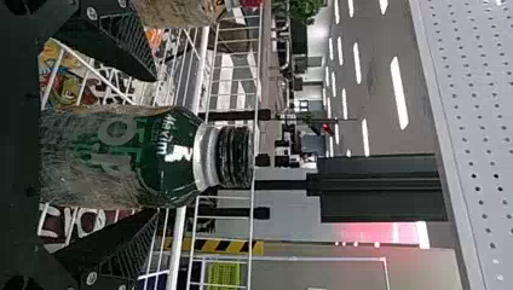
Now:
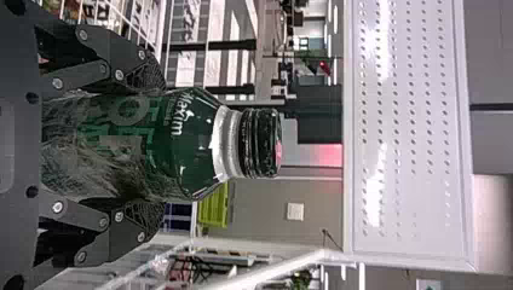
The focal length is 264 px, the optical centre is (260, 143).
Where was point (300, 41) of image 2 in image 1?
[300, 104]
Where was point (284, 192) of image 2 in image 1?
[304, 278]
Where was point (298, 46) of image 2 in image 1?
[298, 108]
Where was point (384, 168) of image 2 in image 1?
out of view
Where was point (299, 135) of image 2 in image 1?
[322, 214]
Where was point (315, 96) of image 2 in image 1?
[341, 171]
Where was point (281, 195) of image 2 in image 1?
[300, 280]
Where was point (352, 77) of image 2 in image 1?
[464, 195]
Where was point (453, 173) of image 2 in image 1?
out of view
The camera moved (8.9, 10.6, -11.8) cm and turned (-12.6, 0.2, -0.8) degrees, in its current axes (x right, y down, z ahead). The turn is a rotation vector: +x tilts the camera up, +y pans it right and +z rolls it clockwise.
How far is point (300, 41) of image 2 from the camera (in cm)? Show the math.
In image 1: (300, 104)
Lens distortion: small
With the camera's turn undone = (300, 104) rotated by (12.6, -0.2, 0.8) degrees = (302, 42)
Disparity in x = 302 - 300 = 2 px, too small to triangulate
Estimated depth ≈ 881.7 cm
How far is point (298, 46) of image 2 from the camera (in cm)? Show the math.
In image 1: (298, 108)
Lens distortion: small
With the camera's turn undone = (298, 108) rotated by (12.6, -0.2, 0.8) degrees = (300, 47)
Disparity in x = 300 - 298 = 2 px, too small to triangulate
Estimated depth ≈ 881.9 cm
